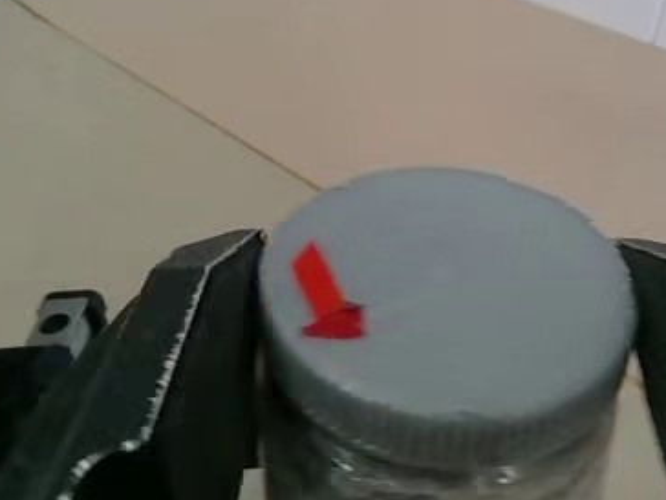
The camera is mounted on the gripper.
To grasp the lid at (445, 286), what opening width is needed?
(A) 1.5 cm
(B) 2.5 cm
(C) 4.1 cm

C

